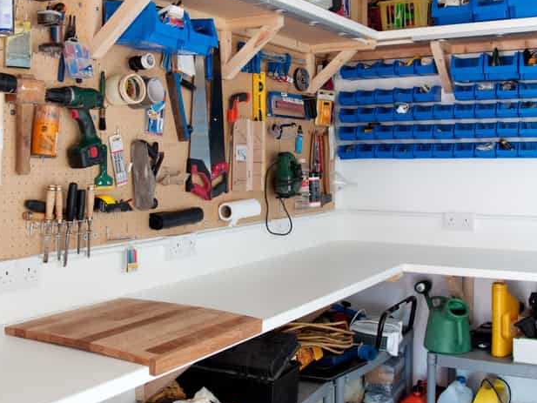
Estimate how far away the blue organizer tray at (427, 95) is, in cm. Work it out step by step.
Endpoints: (413, 94), (441, 93)
Actual span ≈ 15.0 cm
Apparent span = √((441 - 413)² + (94 - 93)²) = 28 px
Focal length ≈ 670 px
Distance = focal length × actual span / apparent span = 670 × 15.0 / 28 = 358.9 cm
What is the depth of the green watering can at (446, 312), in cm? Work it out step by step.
Endpoints: (430, 279), (442, 354)
Actual span ≈ 35.9 cm
Apparent span = √((442 - 430)² + (354 - 279)²) = 76 px
Distance = focal length × actual span / apparent span = 670 × 35.9 / 76 = 316.5 cm
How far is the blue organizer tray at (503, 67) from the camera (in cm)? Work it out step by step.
Endpoints: (482, 66), (519, 66)
Actual span ≈ 17.9 cm
Apparent span = 519 - 482 = 37 px
Distance = focal length × actual span / apparent span = 670 × 17.9 / 37 = 324.1 cm
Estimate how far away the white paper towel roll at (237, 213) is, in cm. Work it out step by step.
Endpoints: (218, 216), (261, 208)
Actual span ≈ 18.6 cm
Apparent span = √((261 - 218)² + (216 - 208)²) = 44 px
Distance = focal length × actual span / apparent span = 670 × 18.6 / 44 = 283.2 cm
